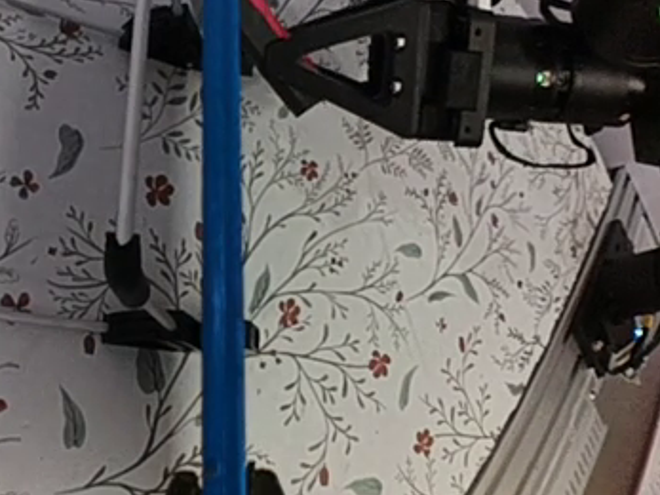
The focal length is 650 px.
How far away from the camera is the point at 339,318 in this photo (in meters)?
0.37

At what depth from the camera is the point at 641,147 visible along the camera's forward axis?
1.115 feet

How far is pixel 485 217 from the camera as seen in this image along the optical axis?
1.652 ft

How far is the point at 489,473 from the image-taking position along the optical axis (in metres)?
0.43

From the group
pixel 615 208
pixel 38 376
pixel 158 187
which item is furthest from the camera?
pixel 615 208

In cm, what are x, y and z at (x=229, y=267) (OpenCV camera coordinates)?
(-1.3, 0.3, 8.5)

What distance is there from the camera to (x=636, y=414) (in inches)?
25.15

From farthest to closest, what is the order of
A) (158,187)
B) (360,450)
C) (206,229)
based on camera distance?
(360,450) > (158,187) > (206,229)

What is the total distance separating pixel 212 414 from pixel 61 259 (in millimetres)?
208

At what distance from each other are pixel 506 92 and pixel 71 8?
0.733 feet

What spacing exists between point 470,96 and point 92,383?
211 mm

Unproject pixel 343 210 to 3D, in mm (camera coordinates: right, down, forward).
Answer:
(8, -22, 391)

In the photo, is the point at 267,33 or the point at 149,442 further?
the point at 267,33

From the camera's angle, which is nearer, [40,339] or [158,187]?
[40,339]

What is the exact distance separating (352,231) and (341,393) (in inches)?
3.83

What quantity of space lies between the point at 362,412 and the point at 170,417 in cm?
12.3

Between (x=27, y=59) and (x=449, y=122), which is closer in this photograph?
(x=27, y=59)

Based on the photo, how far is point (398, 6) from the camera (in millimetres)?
284

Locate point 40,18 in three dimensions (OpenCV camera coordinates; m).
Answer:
(-0.139, -0.110, 0.277)

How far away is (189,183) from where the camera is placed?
318 mm

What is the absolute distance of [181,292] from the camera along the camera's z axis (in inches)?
11.86

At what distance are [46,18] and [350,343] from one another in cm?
24.1

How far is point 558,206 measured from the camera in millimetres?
603
